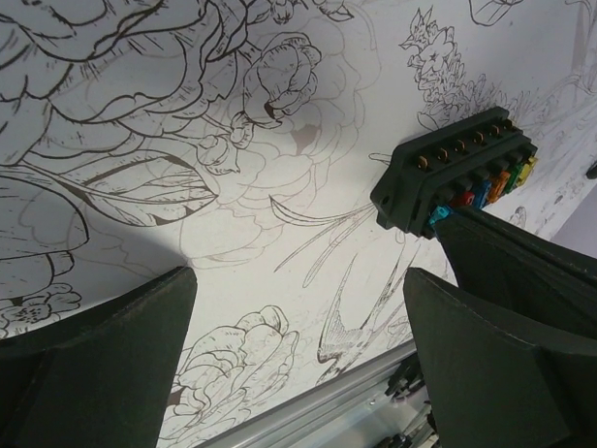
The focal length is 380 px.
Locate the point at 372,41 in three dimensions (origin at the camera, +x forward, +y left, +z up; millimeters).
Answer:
(140, -27, 67)

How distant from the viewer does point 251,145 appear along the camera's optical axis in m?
0.134

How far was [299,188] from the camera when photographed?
16.4 cm

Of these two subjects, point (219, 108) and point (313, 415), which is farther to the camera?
point (313, 415)

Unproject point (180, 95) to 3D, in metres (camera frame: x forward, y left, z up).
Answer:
(0.108, 0.033, 0.037)

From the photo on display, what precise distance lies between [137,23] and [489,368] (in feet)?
0.373

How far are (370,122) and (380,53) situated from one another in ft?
0.097

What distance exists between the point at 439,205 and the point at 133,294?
0.472 feet

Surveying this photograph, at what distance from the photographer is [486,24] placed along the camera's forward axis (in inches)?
6.91

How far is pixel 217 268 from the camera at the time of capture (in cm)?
16.2

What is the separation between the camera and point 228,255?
16.1cm

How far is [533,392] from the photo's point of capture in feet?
0.218

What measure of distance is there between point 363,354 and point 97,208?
31.3 cm

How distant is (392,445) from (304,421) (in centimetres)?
58.9

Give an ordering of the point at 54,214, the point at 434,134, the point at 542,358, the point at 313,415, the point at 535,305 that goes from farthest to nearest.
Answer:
1. the point at 313,415
2. the point at 434,134
3. the point at 535,305
4. the point at 54,214
5. the point at 542,358

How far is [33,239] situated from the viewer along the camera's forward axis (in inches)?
4.18

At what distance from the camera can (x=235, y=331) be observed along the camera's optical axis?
20.0 centimetres

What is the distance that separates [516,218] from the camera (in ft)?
1.377

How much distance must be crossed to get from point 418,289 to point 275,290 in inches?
3.51

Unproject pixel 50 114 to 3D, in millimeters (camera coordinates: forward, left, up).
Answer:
(91, 60, 26)

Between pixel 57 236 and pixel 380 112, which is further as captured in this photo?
pixel 380 112

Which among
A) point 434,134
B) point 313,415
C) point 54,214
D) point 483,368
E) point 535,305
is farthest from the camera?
point 313,415

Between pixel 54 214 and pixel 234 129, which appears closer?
pixel 54 214
